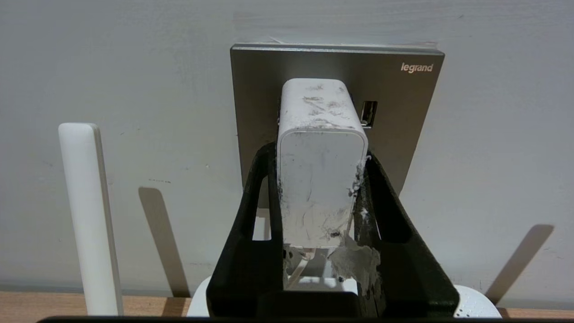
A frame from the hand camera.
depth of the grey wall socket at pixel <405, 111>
13.5 cm.
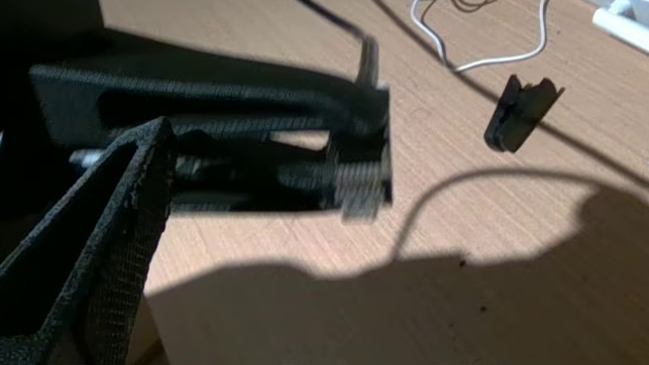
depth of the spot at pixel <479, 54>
50.2 cm.
